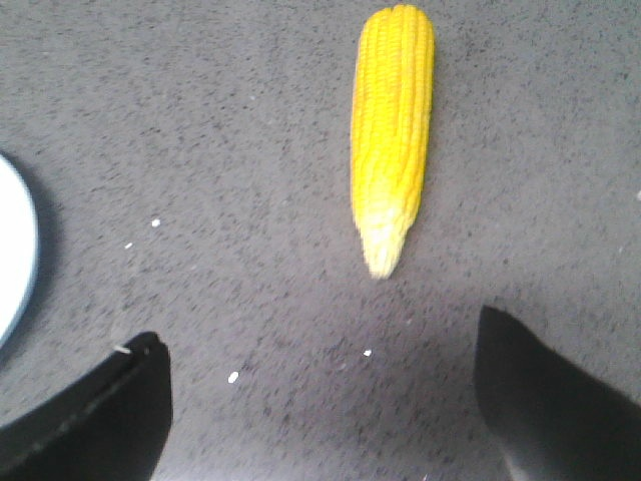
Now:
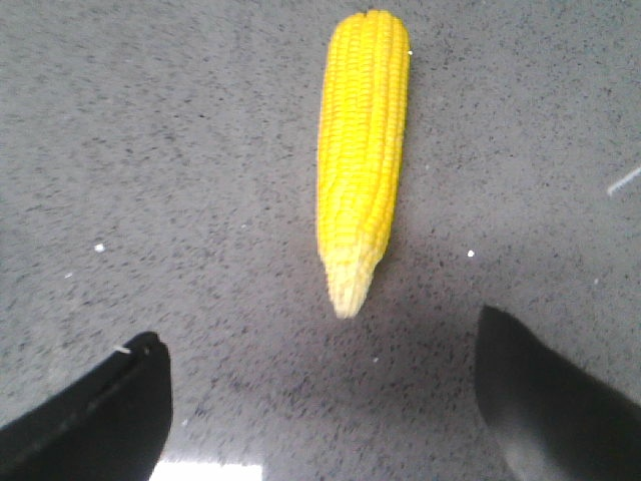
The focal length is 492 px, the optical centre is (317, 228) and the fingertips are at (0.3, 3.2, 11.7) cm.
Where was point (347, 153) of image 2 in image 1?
[378, 129]
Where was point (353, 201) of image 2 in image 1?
[384, 170]
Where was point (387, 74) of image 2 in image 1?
[413, 58]
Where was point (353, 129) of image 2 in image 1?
[383, 107]
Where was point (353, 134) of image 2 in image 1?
[384, 111]
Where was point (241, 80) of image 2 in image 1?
[280, 75]
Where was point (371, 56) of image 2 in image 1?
[398, 43]
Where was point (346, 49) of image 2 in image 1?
[375, 39]
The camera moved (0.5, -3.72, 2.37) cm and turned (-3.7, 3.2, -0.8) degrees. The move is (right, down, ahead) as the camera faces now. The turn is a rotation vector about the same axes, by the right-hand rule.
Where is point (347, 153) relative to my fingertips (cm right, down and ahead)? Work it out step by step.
Match in image 1: (378, 129)
Lens distortion: small
With the camera's turn undone = (378, 129) rotated by (3.7, -3.2, 0.8) degrees = (353, 97)
Parallax in y = 97 - 153 = -56 px
Pixels from centre = 97 - 228 = -131 px
Depth = (focal length · move down - pixels from centre · move ahead) / parallax = (492 · (-3.72) - (-131) · 2.37) / (-56) = (-1830.24 - (-310.47)) / (-56) = -1519.77 / (-56) = 27.1 cm
Right of the camera = (x - centre x) · depth / focal length = (347 - 317) · 27.1 / 492 = 1.7 cm
Down from the camera = (y - centre y) · depth / focal length = (153 - 228) · 27.1 / 492 = -4.1 cm
Offset = (right, down, depth) - fingertips = (1.7, -4.1, 27.1) - (0.3, 3.2, 11.7) = (1.4, -7.3, 15.4) cm
Between the fingers? no
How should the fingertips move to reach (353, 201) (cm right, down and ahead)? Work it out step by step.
Match in image 1: (384, 170)
Lens distortion: small
With the camera's turn undone = (384, 170) rotated by (3.7, -3.2, 0.8) degrees = (358, 139)
Parallax in y = 139 - 201 = -62 px
Pixels from centre = 139 - 228 = -89 px
Depth = (focal length · move down - pixels from centre · move ahead) / parallax = (492 · (-3.72) - (-89) · 2.37) / (-62) = (-1830.24 - (-210.93)) / (-62) = -1619.31 / (-62) = 26.1 cm
Right of the camera = (x - centre x) · depth / focal length = (353 - 317) · 26.1 / 492 = 1.9 cm
Down from the camera = (y - centre y) · depth / focal length = (201 - 228) · 26.1 / 492 = -1.4 cm
Offset = (right, down, depth) - fingertips = (1.9, -1.4, 26.1) - (0.3, 3.2, 11.7) = (1.6, -4.6, 14.4) cm
Between the fingers? no
